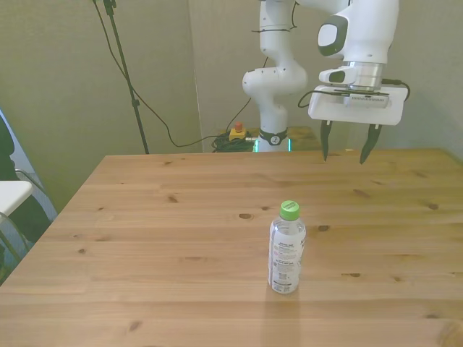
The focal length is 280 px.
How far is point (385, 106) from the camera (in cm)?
60.9
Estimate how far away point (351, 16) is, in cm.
57.1
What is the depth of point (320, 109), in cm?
62.9
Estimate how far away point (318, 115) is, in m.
0.634
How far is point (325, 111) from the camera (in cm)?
62.9
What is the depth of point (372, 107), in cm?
61.3
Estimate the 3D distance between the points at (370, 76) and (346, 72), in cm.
4.7
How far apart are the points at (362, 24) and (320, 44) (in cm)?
11.5
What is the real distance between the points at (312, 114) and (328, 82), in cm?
7.5
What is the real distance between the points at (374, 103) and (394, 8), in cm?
17.9
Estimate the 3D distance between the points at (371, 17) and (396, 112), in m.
0.202
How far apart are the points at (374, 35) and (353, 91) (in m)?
0.108
